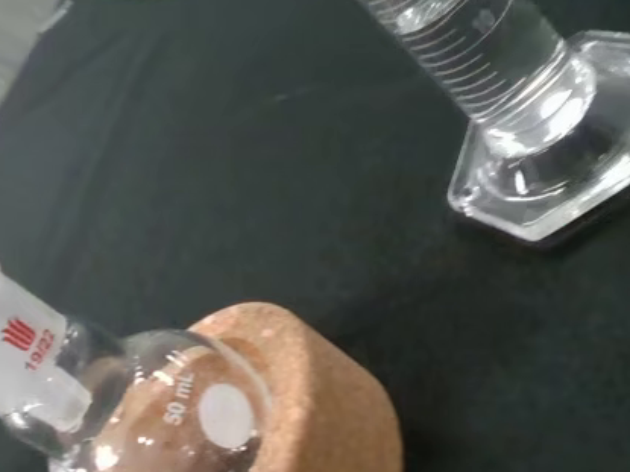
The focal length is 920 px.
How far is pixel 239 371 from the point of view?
0.652ft

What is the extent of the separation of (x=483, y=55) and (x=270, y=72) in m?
0.193

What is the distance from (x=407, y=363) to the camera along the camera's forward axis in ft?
0.711

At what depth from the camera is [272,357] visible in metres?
0.202

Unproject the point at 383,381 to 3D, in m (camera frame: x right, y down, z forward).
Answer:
(0.016, 0.034, 0.219)

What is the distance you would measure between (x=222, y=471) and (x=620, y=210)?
0.098m

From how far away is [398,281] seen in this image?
0.777 feet

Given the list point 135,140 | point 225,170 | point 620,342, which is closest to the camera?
point 620,342

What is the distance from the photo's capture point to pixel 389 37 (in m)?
0.323

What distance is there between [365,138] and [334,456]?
0.433 feet

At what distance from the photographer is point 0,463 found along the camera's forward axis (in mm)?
341

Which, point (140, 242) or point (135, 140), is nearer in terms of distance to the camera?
point (140, 242)

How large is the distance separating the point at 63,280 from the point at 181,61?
0.450 ft

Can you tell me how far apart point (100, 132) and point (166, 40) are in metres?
0.067

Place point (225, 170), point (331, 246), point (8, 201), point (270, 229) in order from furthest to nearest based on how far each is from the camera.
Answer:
point (8, 201) → point (225, 170) → point (270, 229) → point (331, 246)

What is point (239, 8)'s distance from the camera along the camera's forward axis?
1.518 feet

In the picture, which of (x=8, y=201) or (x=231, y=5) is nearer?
(x=231, y=5)

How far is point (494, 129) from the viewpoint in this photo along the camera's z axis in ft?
0.697

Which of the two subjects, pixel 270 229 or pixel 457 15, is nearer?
pixel 457 15

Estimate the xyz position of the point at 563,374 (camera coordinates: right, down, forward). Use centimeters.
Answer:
(4.8, 2.7, 18.4)

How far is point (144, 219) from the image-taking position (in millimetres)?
383

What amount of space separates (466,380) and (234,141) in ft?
0.617

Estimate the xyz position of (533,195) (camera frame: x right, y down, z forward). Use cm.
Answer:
(4.9, -0.9, 21.2)
